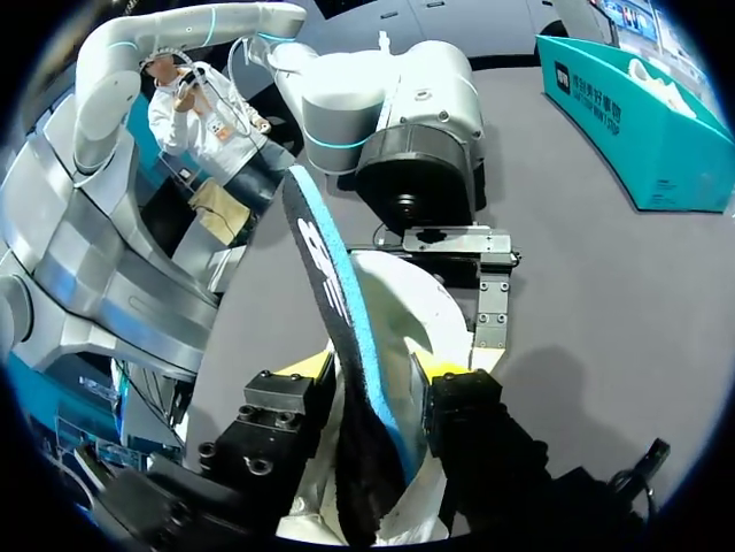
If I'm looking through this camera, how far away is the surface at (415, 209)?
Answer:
Roughly 0.140 metres.
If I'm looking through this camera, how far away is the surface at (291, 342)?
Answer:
Roughly 0.258 metres.
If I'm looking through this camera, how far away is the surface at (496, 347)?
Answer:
Roughly 0.126 metres.
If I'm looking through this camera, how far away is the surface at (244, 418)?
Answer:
Roughly 0.066 metres.
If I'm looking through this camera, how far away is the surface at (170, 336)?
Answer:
Roughly 0.455 metres.
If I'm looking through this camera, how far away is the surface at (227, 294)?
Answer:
Roughly 0.369 metres.
